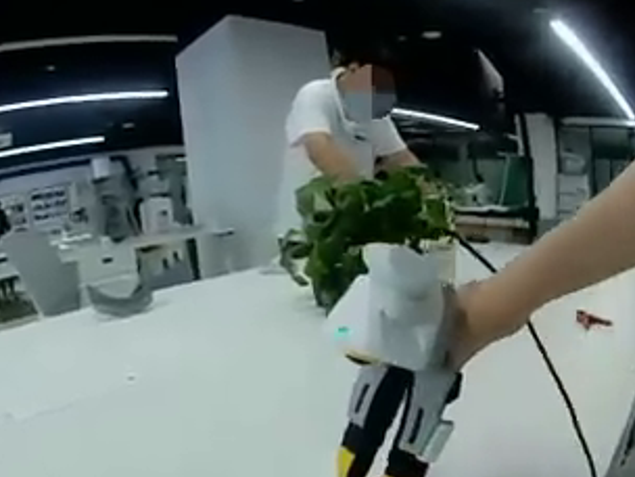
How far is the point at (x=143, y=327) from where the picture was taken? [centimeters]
85.3 cm
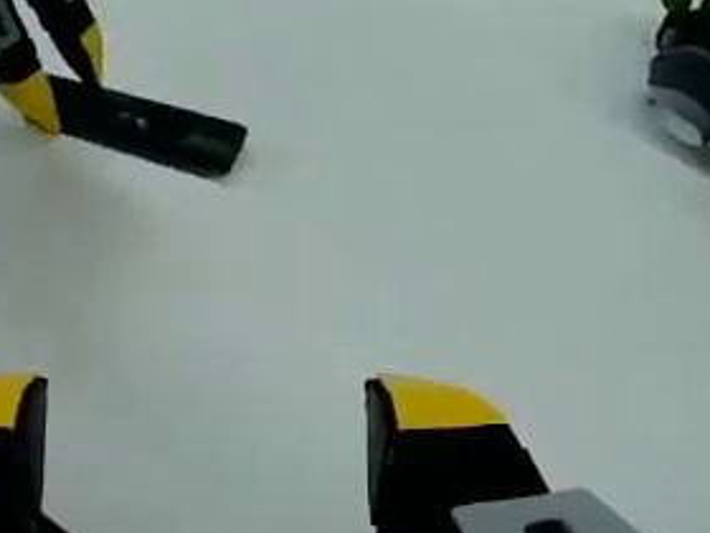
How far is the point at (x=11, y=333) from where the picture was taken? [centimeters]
21.4 cm
